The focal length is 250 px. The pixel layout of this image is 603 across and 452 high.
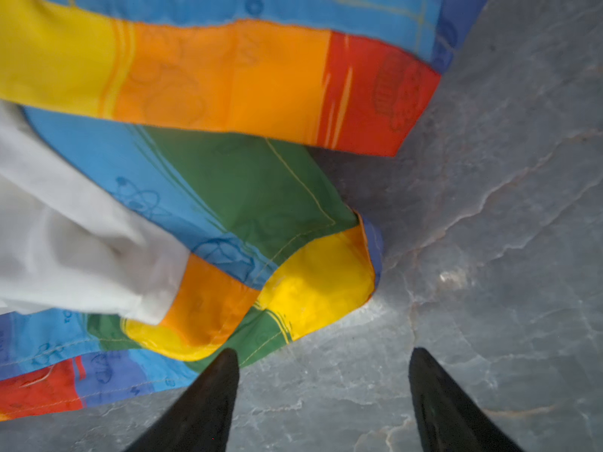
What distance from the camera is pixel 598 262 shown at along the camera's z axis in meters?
0.089

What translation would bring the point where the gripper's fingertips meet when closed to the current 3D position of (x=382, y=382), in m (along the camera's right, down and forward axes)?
(0.035, 0.028, 0.034)

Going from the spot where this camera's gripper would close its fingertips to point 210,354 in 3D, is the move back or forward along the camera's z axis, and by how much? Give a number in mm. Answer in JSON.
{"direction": "forward", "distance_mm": 25}

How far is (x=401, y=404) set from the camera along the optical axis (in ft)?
0.424

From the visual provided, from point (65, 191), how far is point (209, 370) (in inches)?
2.74

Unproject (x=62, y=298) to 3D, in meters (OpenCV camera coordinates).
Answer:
(-0.076, 0.022, 0.089)

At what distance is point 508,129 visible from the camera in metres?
0.086

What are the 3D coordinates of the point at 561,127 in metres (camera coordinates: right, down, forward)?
(0.093, -0.033, 0.081)

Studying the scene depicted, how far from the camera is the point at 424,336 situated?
11.6 centimetres

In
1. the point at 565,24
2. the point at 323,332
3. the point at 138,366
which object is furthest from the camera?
the point at 138,366

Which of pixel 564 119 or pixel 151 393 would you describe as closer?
pixel 564 119

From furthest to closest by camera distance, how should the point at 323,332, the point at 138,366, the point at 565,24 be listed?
the point at 138,366, the point at 323,332, the point at 565,24

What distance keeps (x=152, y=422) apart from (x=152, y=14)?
22.3 cm

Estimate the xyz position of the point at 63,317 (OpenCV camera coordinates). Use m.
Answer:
(-0.150, 0.054, 0.177)

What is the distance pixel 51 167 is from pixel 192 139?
43mm

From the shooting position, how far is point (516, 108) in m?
0.084

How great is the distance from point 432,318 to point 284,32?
11.9 centimetres

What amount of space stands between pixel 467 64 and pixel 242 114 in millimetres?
81

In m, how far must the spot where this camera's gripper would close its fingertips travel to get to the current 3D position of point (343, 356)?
0.041

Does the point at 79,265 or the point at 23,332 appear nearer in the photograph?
the point at 79,265

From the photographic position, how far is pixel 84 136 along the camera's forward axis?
83 millimetres

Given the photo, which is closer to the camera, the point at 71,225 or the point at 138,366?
the point at 71,225

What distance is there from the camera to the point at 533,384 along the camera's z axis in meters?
0.108

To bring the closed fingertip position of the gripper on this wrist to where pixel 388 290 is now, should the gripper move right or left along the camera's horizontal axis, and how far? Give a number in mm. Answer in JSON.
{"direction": "right", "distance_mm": 33}

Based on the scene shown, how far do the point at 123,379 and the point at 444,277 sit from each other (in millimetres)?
201

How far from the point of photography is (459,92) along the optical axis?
0.087 meters

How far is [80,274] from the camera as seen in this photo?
0.088 m
